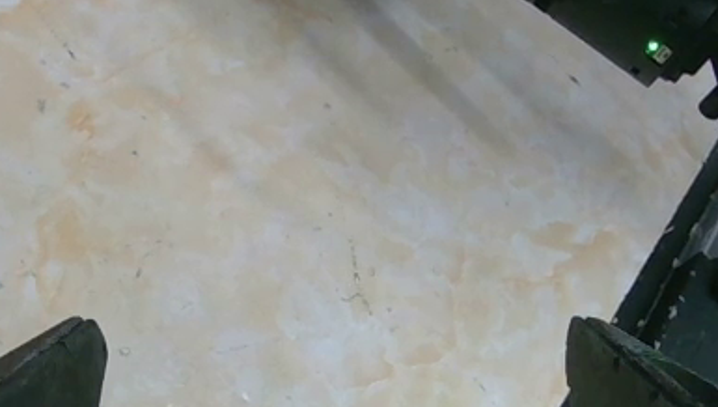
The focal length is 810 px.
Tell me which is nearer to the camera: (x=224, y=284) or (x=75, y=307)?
(x=75, y=307)

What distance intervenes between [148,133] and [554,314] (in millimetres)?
186

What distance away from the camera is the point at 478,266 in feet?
1.129

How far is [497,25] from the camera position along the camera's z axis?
0.432 metres

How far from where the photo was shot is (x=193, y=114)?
315mm

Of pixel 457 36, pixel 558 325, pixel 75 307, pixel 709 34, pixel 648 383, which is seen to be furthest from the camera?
pixel 457 36

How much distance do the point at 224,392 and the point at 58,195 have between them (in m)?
0.088

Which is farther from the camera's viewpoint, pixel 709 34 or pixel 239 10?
pixel 239 10

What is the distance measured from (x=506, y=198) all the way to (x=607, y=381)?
9.70 inches

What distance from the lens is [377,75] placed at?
37.2 cm

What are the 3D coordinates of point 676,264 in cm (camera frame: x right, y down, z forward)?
(15.8, 3.1, 40.6)

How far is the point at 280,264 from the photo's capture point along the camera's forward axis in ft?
0.985

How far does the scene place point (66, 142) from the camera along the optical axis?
28.4cm

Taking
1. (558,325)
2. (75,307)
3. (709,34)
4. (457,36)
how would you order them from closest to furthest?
(75,307) < (709,34) < (558,325) < (457,36)

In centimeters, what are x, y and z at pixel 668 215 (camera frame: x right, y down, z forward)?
(16.0, 0.7, 42.1)

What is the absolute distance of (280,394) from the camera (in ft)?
0.901

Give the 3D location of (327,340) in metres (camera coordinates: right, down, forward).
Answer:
(-0.012, 0.050, 0.293)

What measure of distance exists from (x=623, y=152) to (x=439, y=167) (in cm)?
12.4

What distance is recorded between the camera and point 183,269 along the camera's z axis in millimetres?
281

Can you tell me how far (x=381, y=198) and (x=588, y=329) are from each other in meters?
0.201

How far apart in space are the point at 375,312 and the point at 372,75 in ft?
0.385

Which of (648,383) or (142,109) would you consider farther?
(142,109)

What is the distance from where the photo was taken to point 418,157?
0.359 m
